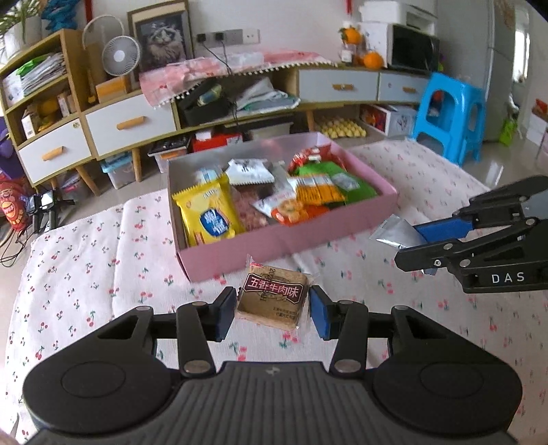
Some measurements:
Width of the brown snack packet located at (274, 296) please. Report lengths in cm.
3.9 centimeters
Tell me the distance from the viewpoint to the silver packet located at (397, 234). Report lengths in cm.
18.2 centimeters
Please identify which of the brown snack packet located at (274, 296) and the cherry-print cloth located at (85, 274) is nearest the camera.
the brown snack packet
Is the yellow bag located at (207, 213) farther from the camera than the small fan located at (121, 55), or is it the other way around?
the small fan
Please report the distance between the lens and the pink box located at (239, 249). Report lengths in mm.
232 millimeters
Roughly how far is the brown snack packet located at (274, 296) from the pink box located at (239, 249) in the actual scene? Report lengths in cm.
9.3 centimeters
